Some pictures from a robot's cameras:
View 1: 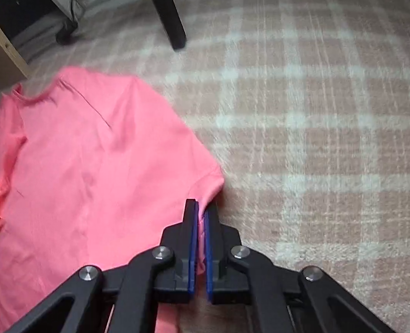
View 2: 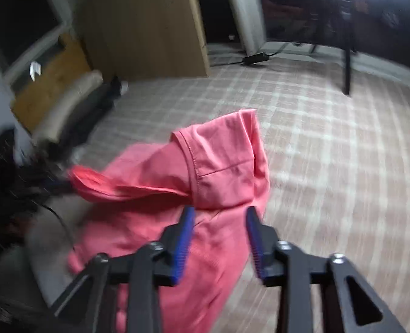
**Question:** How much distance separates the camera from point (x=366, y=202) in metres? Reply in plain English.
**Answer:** That's 0.178 metres.

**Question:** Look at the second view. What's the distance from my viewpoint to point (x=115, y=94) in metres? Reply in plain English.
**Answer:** 0.526 metres or so.

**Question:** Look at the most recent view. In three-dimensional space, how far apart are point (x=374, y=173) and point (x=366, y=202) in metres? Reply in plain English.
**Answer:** About 0.051 metres apart.

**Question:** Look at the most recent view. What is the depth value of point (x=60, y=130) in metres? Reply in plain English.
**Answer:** Approximately 0.377 metres.

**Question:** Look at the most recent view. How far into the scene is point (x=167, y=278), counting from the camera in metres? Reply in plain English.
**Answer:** The depth is 0.067 metres.

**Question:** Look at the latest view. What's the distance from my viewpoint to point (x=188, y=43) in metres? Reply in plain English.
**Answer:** Around 0.388 metres.

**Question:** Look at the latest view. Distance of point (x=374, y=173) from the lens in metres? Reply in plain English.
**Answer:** Somewhere near 0.189 metres.

